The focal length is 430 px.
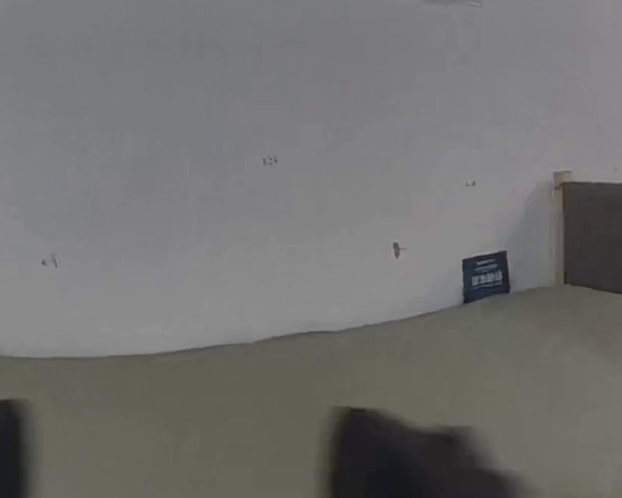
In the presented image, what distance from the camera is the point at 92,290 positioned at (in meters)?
1.070

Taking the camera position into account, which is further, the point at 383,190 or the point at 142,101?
the point at 383,190

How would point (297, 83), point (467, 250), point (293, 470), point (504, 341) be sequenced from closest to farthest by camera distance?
point (293, 470) < point (504, 341) < point (297, 83) < point (467, 250)

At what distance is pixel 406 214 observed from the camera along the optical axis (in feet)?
4.090

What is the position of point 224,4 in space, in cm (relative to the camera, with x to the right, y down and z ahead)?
(-20.3, -66.9, 104.7)

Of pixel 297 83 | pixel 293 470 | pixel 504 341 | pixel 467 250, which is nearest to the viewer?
pixel 293 470

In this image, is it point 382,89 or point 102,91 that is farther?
point 382,89

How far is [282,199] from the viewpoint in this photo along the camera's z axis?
1.156 m

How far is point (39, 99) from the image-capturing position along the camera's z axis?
37.96 inches

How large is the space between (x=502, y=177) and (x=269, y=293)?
80.9 cm

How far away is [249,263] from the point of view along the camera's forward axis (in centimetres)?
115.5

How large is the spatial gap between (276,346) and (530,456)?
679 millimetres

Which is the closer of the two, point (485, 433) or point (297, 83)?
point (485, 433)

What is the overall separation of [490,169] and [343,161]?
49.1 centimetres

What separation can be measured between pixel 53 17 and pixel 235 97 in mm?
575

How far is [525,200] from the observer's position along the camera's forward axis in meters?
1.337

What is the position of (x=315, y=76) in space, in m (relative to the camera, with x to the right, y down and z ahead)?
(0.031, -0.466, 1.132)

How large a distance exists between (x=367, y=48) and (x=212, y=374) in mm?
954

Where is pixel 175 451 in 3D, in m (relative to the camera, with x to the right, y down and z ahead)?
(-0.199, 0.330, 0.625)

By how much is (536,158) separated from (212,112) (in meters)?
1.041

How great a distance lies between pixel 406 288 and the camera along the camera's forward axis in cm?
127.4

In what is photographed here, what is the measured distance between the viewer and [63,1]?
935 mm

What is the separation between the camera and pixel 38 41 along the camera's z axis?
0.937 meters
